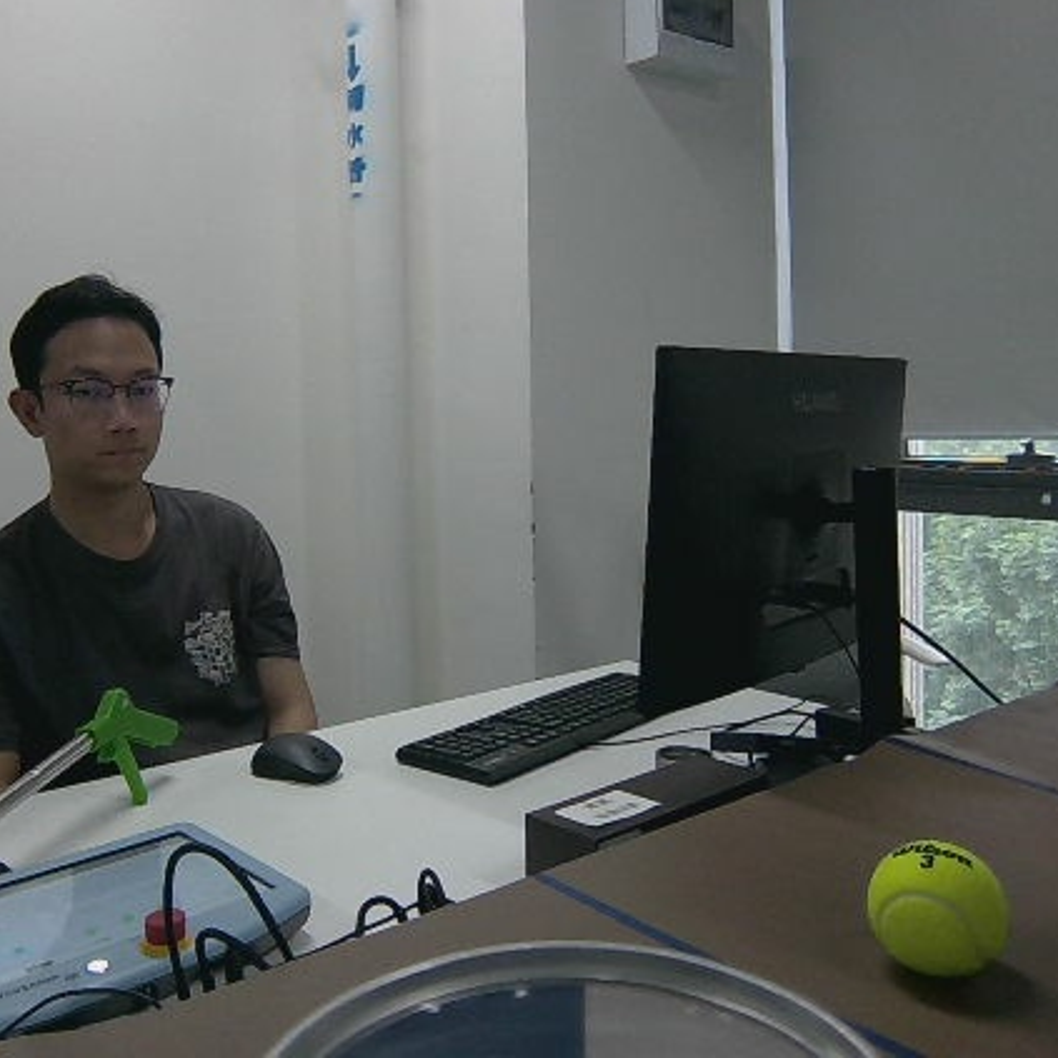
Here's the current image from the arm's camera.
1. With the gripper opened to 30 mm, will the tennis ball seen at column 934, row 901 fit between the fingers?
Nope.
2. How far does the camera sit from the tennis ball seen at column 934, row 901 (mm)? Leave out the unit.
591
